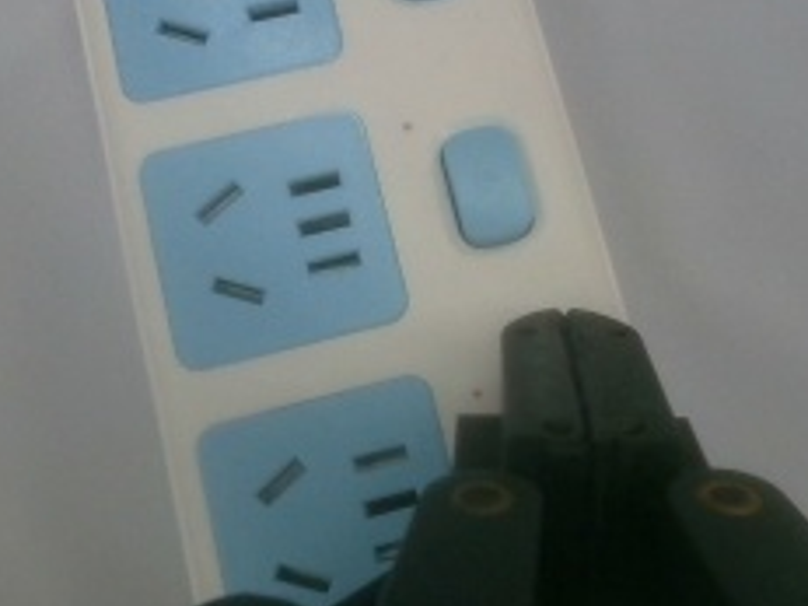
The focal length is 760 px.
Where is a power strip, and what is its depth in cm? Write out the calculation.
Position in the image: (351, 190)
Endpoints: (127, 271), (583, 180)
Size in the image = sqrt((583 - 127)**2 + (271 - 180)**2) = 465 px
True size ~ 7.0 cm
Distance = focal length * true size / size in the image = 760 * 7.0 / 465 = 11.4 cm
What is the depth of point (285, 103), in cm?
11.7
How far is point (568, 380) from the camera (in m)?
0.083
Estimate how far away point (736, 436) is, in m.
0.144
